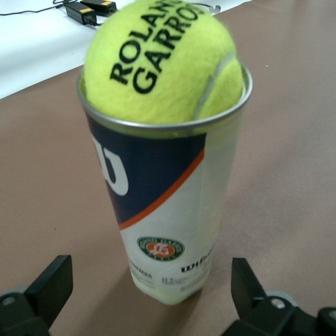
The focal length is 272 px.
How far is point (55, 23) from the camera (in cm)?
77.0
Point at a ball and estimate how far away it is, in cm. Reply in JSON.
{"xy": [161, 63], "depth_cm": 9.7}
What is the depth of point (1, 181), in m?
0.351
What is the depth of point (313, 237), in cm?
29.1
